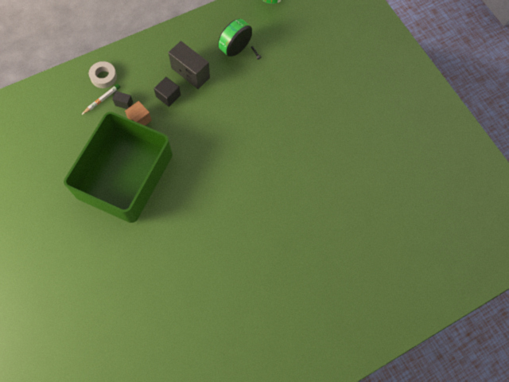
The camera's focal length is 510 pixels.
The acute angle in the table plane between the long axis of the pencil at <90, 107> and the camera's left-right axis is 45°.
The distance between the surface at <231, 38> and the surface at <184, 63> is 12.2cm.
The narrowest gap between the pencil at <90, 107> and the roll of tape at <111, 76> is 1.0cm.
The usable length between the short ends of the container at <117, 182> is 17.6cm.
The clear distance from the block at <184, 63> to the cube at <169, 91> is 3.8cm.
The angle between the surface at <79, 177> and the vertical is 0°.
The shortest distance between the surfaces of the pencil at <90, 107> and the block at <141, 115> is 7.2cm.
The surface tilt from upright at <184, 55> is 90°.
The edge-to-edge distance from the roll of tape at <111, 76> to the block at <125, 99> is 3.7cm.
